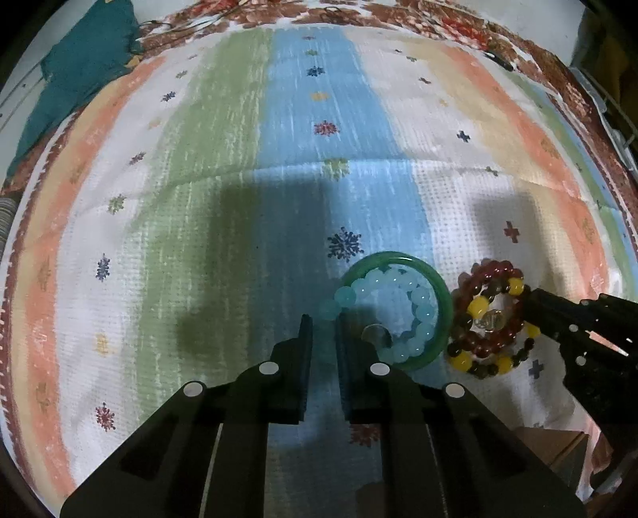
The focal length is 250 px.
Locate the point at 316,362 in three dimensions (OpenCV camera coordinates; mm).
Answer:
(-4, 56, 130)

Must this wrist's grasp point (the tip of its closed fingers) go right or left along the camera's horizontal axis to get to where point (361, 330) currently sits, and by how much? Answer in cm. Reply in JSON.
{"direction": "right", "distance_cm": 2.2}

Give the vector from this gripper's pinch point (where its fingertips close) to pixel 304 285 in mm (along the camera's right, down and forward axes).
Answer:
(-11, -21, 14)

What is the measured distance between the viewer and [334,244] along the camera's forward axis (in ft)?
0.503

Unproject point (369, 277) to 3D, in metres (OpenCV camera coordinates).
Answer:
(0.028, 0.009, 0.146)

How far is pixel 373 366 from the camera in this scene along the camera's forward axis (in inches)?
3.11

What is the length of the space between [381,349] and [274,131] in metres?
0.188

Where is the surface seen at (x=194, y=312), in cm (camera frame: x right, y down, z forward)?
(-7.9, 3.1, 13.3)

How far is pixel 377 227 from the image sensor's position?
0.515 feet

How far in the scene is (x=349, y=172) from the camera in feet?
0.559

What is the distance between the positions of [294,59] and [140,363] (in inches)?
14.31

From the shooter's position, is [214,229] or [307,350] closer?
[307,350]

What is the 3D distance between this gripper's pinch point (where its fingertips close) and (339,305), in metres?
0.018

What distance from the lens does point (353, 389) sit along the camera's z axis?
0.072 metres

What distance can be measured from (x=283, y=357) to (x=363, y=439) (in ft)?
0.278

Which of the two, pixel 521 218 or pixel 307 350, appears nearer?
pixel 307 350

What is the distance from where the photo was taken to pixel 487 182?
0.173 m

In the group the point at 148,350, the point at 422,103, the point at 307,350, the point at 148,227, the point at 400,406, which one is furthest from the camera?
the point at 422,103

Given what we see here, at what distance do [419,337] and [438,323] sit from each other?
0.015m

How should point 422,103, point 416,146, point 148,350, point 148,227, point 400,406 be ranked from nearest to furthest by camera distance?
1. point 400,406
2. point 148,350
3. point 148,227
4. point 416,146
5. point 422,103

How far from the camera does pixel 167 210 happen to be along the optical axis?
0.509 ft

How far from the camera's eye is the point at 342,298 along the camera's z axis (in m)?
0.143

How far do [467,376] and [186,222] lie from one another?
21.9 cm

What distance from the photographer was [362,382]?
0.075m

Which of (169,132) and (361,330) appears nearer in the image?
(361,330)

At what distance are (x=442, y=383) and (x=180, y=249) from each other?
19.2 cm

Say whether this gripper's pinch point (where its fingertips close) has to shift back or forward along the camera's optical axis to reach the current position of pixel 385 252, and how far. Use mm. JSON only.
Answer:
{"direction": "forward", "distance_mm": 21}
